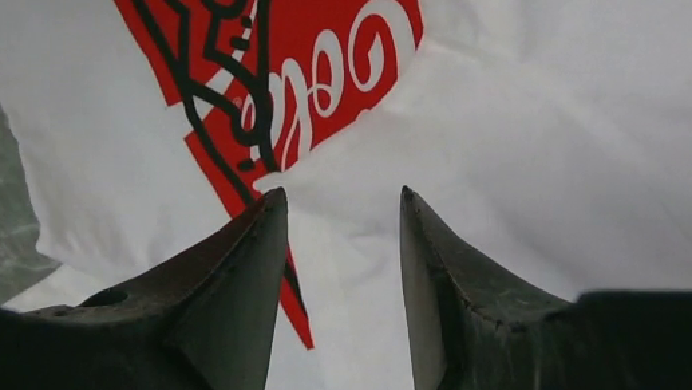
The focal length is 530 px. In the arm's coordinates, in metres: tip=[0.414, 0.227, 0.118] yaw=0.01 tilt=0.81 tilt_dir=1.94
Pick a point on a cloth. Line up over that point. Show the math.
Cloth: at (580, 111)
Going straight down, the gripper lands at: (421, 152)
Offset right in the image ≈ 0.064 m
Offset up in the image ≈ 0.020 m
Image right, in the arm's axes = (cos(yaw), sin(yaw)) = (cos(0.01), sin(0.01)) = (1.000, 0.010)
Image up, in the arm's axes = (-sin(yaw), cos(yaw)) = (-0.010, 1.000)
Move = offset right · image right + offset up · image up = 0.064 · (1.000, 0.010) + 0.020 · (-0.010, 1.000) = (0.064, 0.021) m
Target = tip + move = (0.414, 0.227) + (0.064, 0.021) = (0.478, 0.248) m
Distance to move = √(0.064² + 0.021²) = 0.067 m
Lined up already (within 0.02 m)? 0.067 ≥ 0.02, so no
